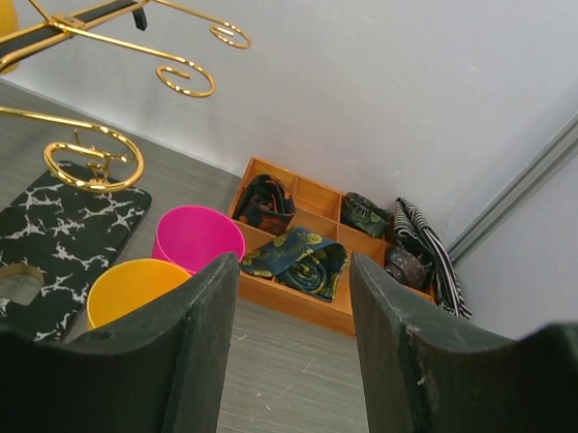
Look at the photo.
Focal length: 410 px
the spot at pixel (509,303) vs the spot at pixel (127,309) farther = spot at pixel (509,303)
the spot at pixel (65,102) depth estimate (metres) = 0.707
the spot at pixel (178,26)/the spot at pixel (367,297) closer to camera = spot at pixel (367,297)
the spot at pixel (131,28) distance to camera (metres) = 0.619
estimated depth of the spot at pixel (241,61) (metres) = 0.632
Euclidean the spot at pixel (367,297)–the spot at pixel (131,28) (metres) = 0.651
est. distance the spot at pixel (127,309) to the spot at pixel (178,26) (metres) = 0.443
